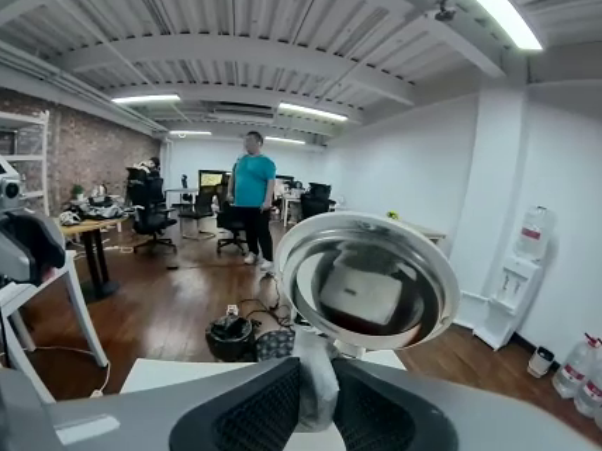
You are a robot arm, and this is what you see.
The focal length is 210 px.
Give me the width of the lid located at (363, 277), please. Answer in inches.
4.8 in
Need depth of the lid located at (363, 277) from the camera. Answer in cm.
12.8 cm
